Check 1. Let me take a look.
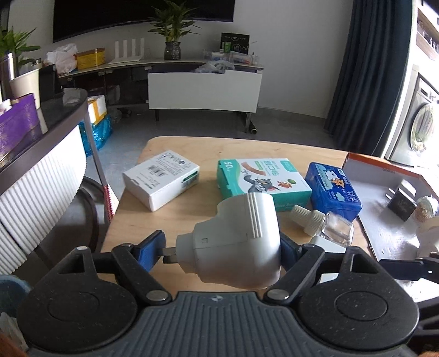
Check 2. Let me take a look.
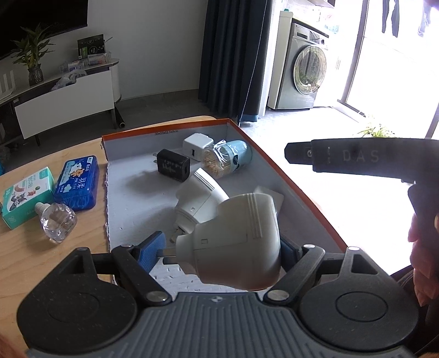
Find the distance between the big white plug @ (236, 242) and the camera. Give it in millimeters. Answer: ~103 mm
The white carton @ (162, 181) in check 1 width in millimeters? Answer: ~82 mm
